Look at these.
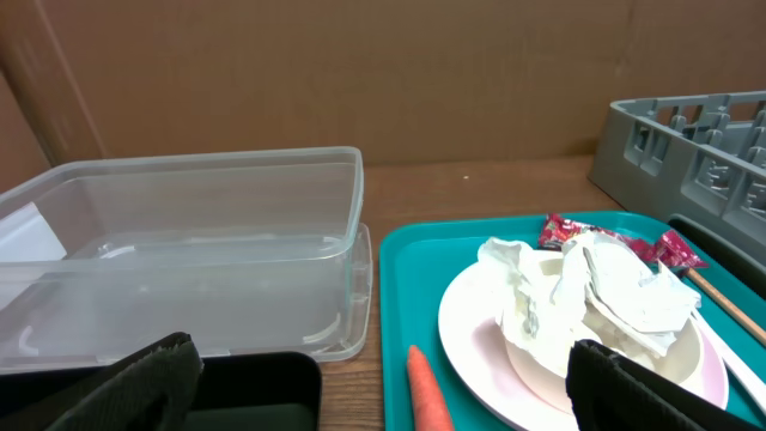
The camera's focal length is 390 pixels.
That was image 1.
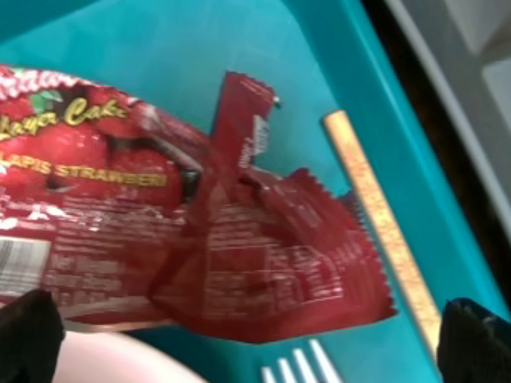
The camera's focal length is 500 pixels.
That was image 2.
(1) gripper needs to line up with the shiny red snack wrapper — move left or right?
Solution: left
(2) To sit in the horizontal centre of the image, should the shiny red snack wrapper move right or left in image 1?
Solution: left
